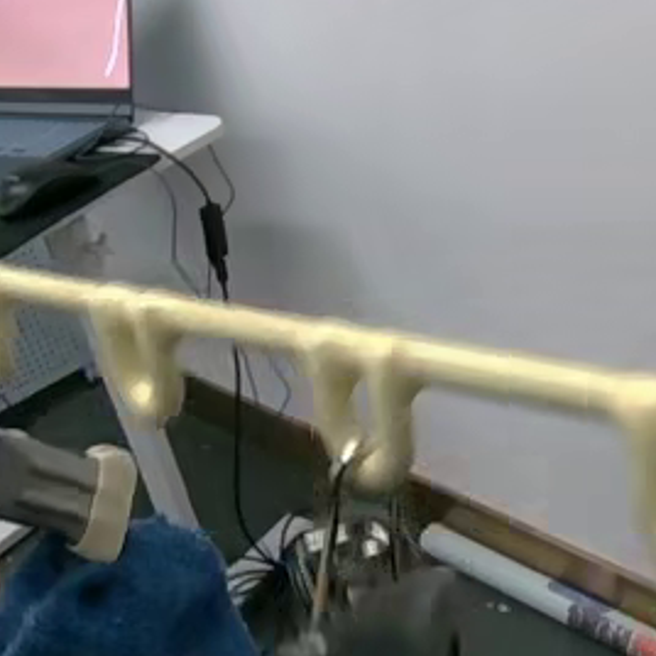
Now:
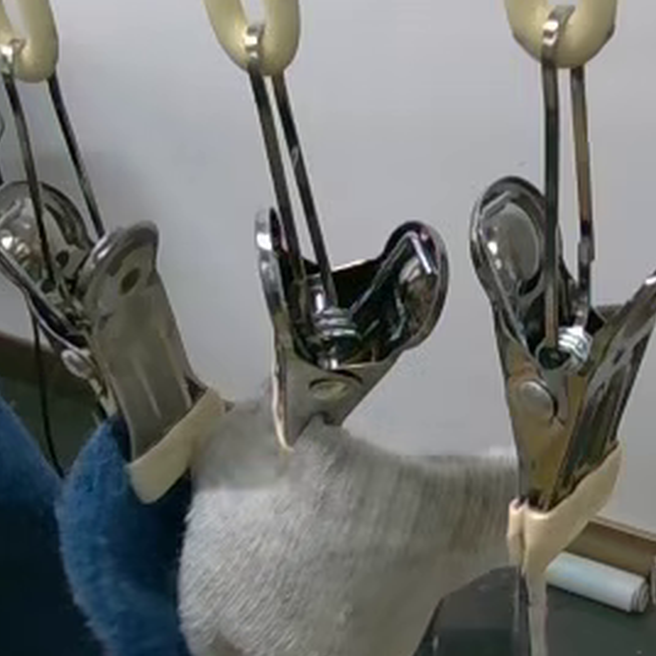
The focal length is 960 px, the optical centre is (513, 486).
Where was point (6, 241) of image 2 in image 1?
moved
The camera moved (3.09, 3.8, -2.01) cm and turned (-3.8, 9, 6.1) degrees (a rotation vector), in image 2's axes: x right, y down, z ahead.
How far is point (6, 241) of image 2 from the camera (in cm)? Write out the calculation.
Match in image 1: it moved, so can't triangulate
Depth by eye ≈ 15.2 cm
